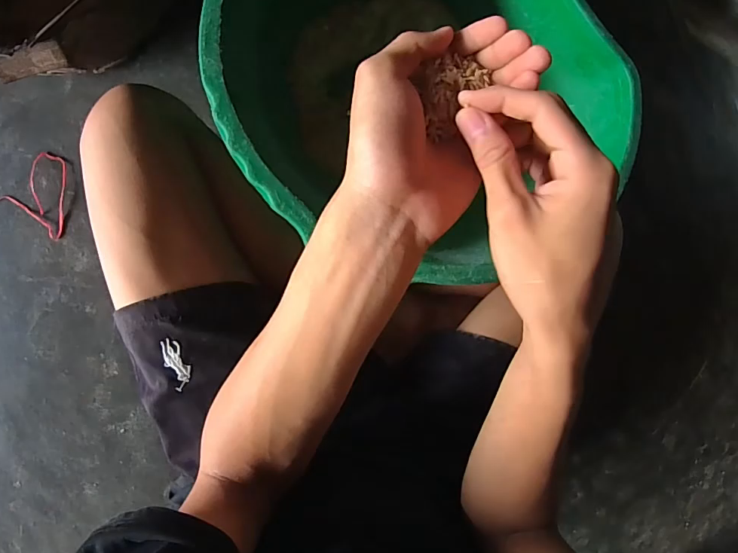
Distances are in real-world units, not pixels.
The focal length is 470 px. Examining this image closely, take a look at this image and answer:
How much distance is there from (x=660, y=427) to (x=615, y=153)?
60.0cm

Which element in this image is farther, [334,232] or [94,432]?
[94,432]

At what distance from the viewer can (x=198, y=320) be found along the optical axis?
367 millimetres

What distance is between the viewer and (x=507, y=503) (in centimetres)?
30.1

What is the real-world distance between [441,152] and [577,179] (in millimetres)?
77

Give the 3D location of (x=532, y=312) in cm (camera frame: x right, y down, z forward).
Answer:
(8.2, 1.7, 22.1)

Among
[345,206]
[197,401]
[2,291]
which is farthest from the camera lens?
[2,291]

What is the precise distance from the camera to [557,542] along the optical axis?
0.294 m

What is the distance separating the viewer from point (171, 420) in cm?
35.7

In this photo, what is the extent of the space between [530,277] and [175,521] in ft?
0.784

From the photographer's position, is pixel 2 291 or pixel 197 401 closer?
pixel 197 401

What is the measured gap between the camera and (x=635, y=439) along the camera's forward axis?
73.0 centimetres

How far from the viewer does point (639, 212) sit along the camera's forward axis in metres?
0.725

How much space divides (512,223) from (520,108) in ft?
0.188

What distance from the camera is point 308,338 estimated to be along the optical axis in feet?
0.837

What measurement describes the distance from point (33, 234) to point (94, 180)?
0.774ft

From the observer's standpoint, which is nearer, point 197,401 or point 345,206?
point 345,206

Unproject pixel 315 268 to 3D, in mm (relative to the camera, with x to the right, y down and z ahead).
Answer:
(-28, -4, 245)

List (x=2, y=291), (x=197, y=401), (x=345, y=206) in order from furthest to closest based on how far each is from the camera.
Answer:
1. (x=2, y=291)
2. (x=197, y=401)
3. (x=345, y=206)

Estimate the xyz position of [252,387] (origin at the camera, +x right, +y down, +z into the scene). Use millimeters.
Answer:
(-73, 69, 277)

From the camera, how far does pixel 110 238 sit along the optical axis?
35.7 centimetres

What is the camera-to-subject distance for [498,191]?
21.9cm

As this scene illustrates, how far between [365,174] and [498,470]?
221mm
